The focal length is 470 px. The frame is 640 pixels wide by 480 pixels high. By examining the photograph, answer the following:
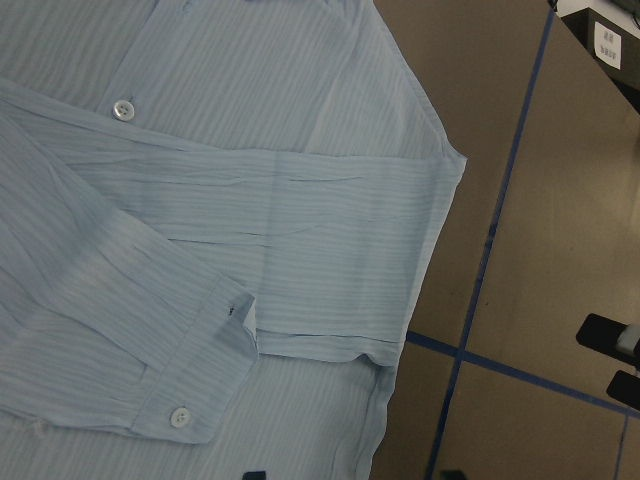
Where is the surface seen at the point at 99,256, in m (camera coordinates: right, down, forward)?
(-0.127, 0.008, 0.268)

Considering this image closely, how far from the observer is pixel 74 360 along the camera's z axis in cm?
26.2

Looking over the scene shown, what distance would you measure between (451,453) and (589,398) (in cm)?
27.3

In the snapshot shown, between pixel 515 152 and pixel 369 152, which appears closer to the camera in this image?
pixel 369 152

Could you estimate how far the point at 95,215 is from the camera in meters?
0.267

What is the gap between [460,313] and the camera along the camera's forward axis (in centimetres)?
45.8

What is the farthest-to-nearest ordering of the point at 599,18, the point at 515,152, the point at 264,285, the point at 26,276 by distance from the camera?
the point at 599,18, the point at 515,152, the point at 264,285, the point at 26,276

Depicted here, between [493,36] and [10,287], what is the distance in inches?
18.55

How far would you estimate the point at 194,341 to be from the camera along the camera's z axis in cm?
30.1

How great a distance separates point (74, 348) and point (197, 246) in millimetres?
91

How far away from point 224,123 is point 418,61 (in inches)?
7.88

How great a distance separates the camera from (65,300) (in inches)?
10.17

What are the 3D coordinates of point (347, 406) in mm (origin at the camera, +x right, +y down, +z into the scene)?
(22, 133, 379)

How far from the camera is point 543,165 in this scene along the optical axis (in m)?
0.532

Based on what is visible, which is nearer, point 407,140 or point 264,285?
point 264,285

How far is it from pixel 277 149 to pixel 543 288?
0.374 meters

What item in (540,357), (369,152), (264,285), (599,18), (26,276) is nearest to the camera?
(26,276)

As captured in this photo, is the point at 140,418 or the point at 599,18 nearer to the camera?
the point at 140,418

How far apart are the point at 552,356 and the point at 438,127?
1.050 feet

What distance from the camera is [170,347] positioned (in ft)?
0.960

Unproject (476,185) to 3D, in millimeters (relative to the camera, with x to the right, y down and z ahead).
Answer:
(156, -57, 466)

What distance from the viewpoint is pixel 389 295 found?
39.4 centimetres

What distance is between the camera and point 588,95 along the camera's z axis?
58.4 centimetres
